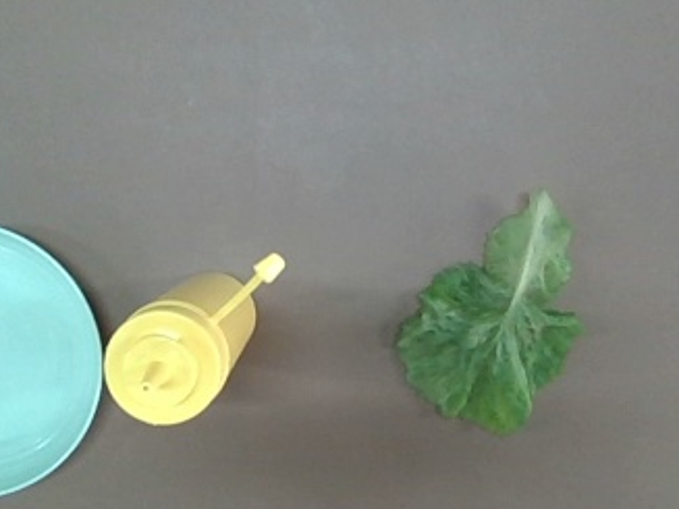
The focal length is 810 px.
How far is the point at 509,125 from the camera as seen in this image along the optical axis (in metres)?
0.568

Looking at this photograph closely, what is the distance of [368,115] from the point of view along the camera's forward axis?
0.567 meters

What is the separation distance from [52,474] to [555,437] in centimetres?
37.2

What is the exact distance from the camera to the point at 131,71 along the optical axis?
564 mm

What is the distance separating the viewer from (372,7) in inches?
22.03

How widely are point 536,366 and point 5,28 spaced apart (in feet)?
1.466

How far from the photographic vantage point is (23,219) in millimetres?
574

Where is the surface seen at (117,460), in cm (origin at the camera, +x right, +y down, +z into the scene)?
(-16.4, 15.2, 59.2)

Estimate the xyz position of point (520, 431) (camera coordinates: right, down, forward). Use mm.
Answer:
(133, 130, 590)

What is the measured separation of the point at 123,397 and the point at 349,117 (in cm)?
25.8

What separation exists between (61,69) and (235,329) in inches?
9.28

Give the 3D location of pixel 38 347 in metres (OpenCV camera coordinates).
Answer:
(-0.216, 0.067, 0.575)

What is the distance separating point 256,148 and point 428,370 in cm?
20.1

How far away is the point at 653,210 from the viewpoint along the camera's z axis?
22.57 inches

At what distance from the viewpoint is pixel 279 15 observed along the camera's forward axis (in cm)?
56.0

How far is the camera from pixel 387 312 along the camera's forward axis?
58.1 centimetres

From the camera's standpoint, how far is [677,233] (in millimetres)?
575

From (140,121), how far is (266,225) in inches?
4.54
